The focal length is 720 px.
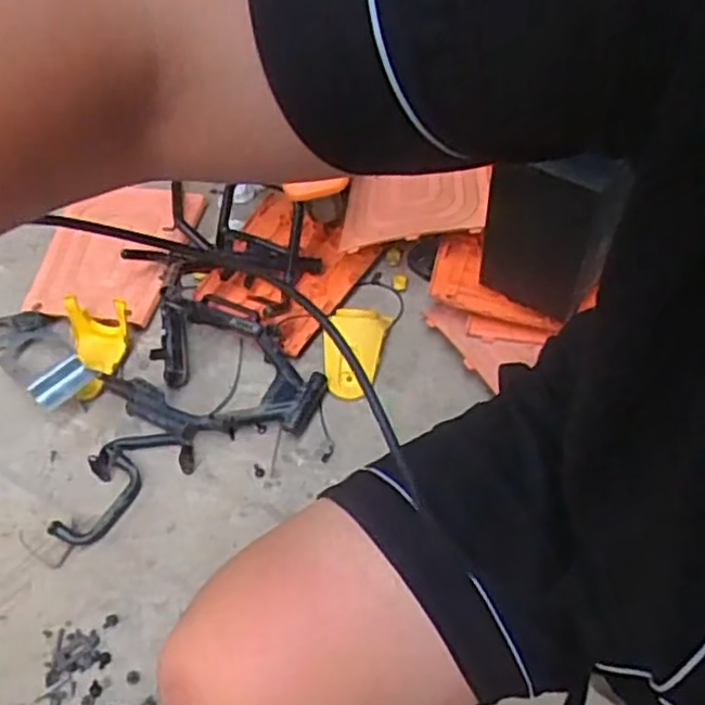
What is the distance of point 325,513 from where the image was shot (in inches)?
18.74

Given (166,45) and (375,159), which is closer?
(166,45)

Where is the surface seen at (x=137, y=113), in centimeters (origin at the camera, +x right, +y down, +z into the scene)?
(-7.1, -7.8, 23.6)

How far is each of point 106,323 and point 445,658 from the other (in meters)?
0.953

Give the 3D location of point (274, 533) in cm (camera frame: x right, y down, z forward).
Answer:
(-5.2, 12.0, 47.9)

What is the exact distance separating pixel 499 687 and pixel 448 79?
1.410 ft

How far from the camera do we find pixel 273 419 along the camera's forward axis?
1096 mm

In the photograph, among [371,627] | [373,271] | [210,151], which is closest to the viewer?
[210,151]

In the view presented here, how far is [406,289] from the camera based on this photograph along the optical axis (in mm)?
1269

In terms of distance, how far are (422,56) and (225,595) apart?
33.4cm

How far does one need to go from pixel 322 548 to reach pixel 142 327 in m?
0.893

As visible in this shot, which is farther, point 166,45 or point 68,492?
point 68,492

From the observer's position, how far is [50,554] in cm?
101.7

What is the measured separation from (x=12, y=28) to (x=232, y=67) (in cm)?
6.5

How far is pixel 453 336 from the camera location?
116.8cm

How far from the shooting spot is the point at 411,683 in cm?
43.7

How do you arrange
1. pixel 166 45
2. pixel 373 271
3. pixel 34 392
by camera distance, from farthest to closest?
pixel 373 271 > pixel 34 392 > pixel 166 45

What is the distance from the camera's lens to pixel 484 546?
0.477 metres

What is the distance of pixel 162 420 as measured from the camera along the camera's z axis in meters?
1.096

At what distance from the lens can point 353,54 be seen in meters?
0.237

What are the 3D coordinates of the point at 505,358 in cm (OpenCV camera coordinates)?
(24.6, 1.0, 115.2)

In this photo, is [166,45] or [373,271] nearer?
[166,45]

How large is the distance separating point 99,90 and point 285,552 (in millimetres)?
311
